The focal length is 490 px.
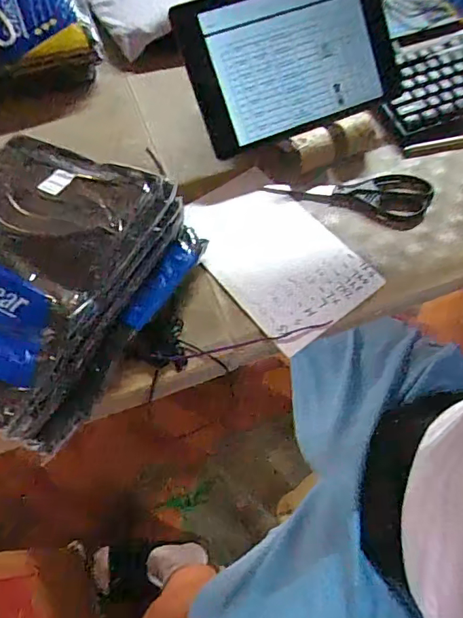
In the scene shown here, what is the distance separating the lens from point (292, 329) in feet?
1.629

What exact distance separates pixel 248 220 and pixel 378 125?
7.87 inches

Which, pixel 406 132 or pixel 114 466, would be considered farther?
pixel 114 466

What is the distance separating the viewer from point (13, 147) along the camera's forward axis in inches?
21.25

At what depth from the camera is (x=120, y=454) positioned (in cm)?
109.7

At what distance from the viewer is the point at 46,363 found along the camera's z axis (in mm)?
407

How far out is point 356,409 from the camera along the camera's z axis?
0.675 m

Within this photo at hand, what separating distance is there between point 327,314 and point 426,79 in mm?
363

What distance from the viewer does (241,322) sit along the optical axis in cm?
50.4

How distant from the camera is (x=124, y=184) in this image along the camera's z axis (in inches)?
19.07

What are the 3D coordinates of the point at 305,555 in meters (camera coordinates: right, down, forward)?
(0.090, 0.297, 0.594)

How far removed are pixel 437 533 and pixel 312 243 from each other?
315mm

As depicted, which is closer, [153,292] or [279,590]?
[153,292]

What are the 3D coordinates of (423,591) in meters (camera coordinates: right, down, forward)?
(0.171, 0.251, 0.436)

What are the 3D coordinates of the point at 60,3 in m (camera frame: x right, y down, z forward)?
(-0.222, -0.396, 0.639)

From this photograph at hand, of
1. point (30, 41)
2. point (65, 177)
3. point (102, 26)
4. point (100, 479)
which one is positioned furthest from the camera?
point (100, 479)

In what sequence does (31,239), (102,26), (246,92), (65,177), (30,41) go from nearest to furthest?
(31,239) → (65,177) → (246,92) → (30,41) → (102,26)

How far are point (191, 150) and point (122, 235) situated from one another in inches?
8.08

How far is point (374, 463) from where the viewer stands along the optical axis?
2.076 feet

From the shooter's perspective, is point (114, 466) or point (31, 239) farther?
point (114, 466)

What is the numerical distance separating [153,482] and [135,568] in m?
0.185

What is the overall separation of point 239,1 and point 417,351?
0.485m

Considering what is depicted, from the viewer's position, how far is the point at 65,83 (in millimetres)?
665
